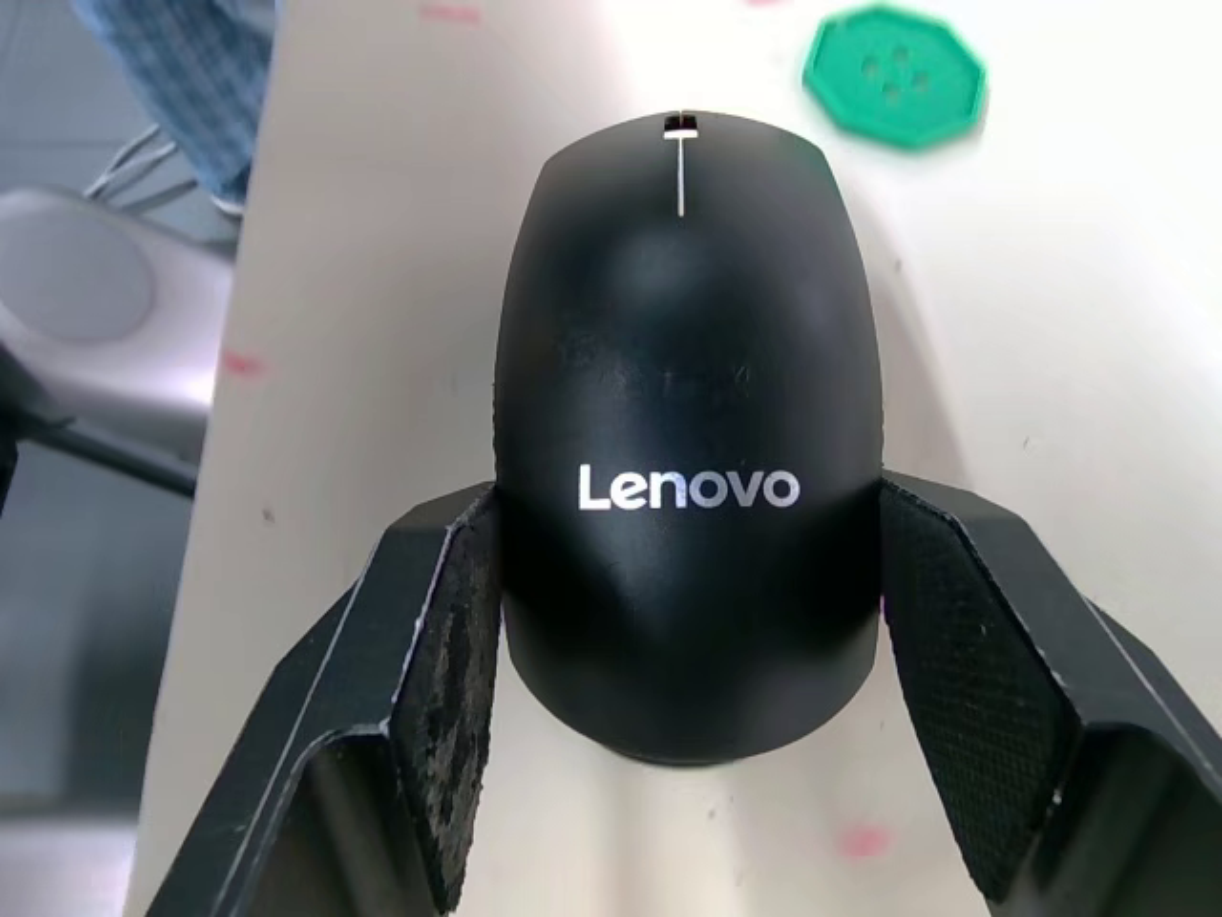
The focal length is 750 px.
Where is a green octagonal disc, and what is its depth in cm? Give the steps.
Location: (888, 71)
Endpoints: (811, 52), (981, 101)
Apparent span = √((981 − 811)² + (101 − 52)²) = 177 px
Real span ≈ 4.5 cm
Depth = focal length × real span / apparent span = 750 × 4.5 / 177 = 19.1 cm
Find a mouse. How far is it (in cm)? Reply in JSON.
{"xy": [690, 386], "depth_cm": 8.9}
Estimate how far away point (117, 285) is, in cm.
31.2
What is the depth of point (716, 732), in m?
0.09
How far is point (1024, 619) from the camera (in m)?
0.06
